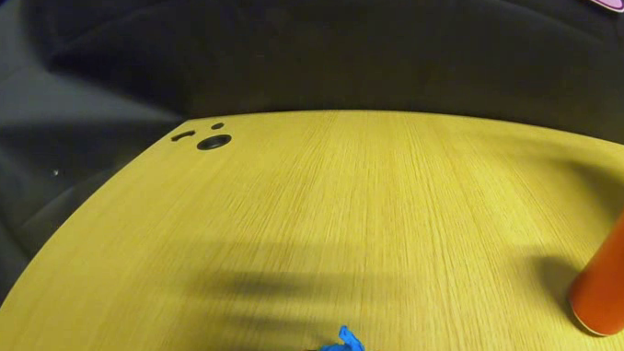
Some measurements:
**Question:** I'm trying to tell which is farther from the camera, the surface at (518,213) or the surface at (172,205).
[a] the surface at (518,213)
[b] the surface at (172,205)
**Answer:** [b]

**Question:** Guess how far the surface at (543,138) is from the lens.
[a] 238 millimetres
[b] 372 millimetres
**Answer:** [b]

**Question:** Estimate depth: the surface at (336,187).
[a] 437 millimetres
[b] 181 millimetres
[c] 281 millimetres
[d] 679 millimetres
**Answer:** [c]

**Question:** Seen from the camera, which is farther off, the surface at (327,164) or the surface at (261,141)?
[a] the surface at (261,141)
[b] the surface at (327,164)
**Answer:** [a]

